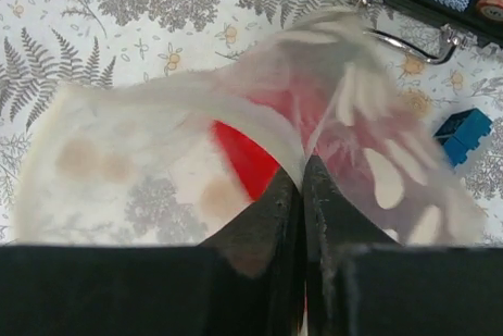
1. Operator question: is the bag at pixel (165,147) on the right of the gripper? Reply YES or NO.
NO
